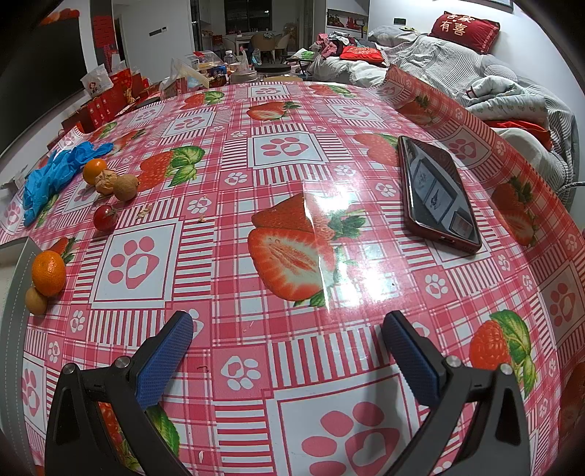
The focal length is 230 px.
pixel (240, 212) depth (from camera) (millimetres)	159
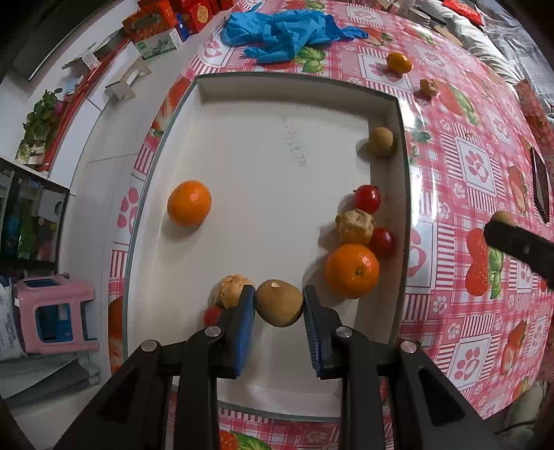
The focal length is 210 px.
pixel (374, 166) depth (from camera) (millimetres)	175
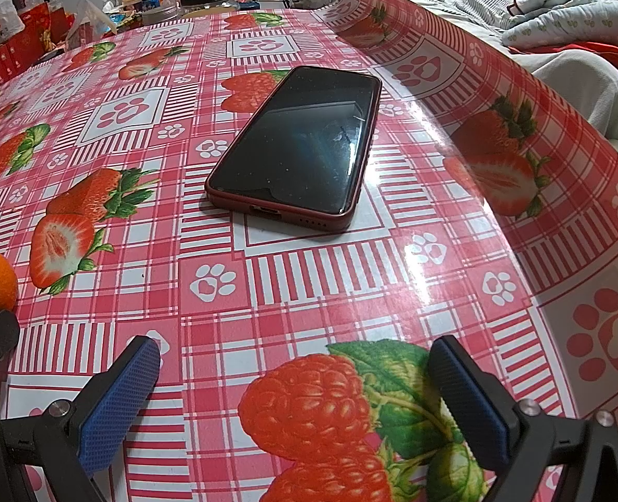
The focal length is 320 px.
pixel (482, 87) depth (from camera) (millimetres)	188
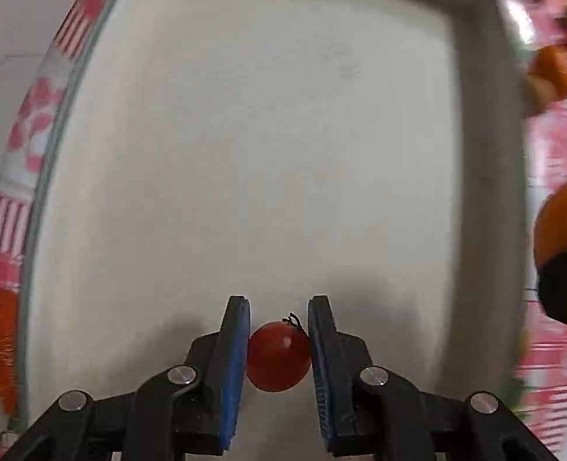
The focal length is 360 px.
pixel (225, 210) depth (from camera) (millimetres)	161
